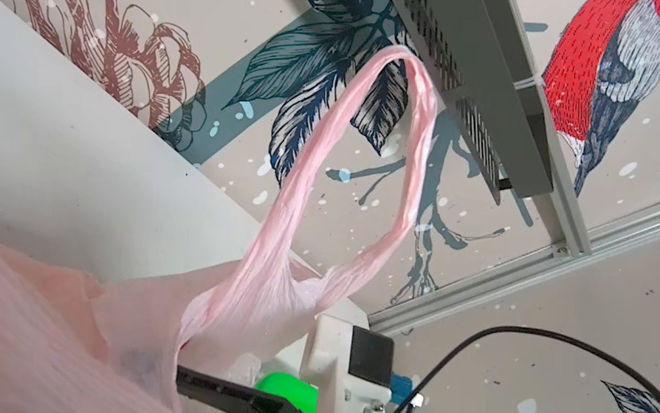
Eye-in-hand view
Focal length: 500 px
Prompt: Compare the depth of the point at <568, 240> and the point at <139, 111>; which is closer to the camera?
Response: the point at <139, 111>

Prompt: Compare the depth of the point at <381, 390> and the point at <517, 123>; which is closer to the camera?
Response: the point at <381, 390>

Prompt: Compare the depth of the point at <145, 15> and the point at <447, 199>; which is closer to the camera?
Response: the point at <145, 15>

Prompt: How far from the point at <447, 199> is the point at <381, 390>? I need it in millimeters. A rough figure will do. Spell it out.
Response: six hundred thirteen millimetres

